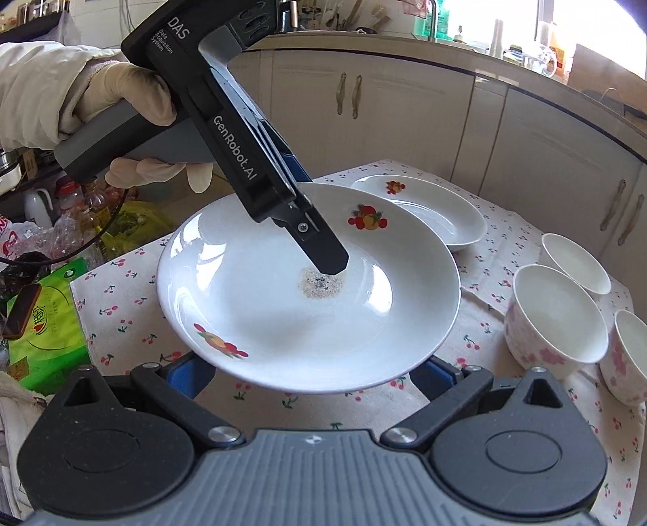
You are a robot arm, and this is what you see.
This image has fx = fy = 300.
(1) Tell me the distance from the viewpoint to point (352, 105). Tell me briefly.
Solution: Depth: 806 millimetres.
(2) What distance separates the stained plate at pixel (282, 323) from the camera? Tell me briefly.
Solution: The camera is 152 millimetres from the stained plate at pixel (282, 323).
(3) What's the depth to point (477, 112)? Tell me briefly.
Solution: I'd estimate 572 millimetres.
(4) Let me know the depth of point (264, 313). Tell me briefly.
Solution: I'd say 157 millimetres.
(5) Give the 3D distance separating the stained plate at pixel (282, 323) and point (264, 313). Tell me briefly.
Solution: Estimated: 12 millimetres.
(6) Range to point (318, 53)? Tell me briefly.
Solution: Close to 773 millimetres.
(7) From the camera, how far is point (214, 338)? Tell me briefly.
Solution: About 128 millimetres from the camera.
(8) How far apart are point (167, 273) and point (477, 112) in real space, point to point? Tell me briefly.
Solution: My estimate is 755 millimetres.
